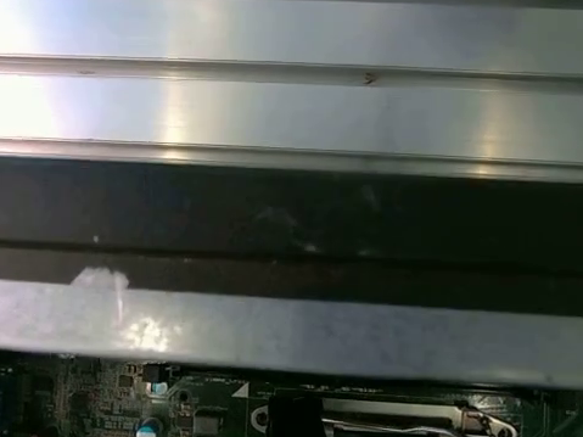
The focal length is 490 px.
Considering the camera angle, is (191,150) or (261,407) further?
(191,150)

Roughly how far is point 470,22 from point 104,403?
0.23 m

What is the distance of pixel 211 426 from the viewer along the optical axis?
183 millimetres

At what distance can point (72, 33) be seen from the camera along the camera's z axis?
0.22 m

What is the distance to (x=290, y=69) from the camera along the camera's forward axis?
0.22 m

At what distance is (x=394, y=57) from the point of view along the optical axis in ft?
0.73

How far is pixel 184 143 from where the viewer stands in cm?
22.1

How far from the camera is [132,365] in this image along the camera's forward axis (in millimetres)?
189

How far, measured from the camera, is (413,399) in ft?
0.62

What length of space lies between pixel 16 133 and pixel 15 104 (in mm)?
14

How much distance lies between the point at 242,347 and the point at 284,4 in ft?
0.69

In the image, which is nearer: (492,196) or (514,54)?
(492,196)

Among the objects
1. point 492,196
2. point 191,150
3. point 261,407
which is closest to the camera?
point 492,196

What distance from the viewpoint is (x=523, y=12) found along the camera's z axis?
226 millimetres

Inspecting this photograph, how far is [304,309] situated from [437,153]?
0.19 m

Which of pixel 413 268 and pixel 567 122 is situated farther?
pixel 567 122

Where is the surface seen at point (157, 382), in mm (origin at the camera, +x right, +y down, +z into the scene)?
(-51, 62, 178)

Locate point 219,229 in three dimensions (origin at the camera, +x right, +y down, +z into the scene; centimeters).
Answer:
(-0.7, 0.1, 4.4)

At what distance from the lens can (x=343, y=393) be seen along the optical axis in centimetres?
18.8

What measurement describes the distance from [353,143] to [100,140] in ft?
0.38

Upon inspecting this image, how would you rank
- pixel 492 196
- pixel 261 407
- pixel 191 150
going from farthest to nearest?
pixel 191 150
pixel 261 407
pixel 492 196

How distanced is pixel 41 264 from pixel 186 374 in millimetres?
155

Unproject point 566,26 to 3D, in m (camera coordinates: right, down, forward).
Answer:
(0.124, -0.087, 0.226)
